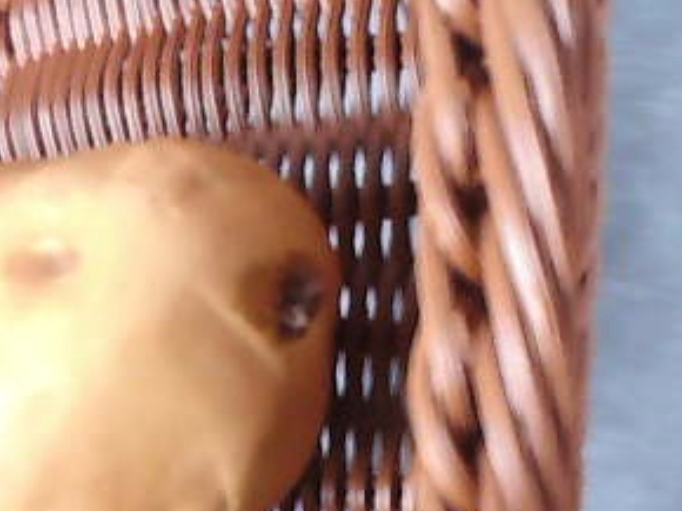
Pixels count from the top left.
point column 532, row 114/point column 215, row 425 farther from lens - Point column 215, row 425
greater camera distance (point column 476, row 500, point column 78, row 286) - Point column 78, row 286
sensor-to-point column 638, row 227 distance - 284 mm
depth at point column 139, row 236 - 145 mm
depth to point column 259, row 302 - 149 mm
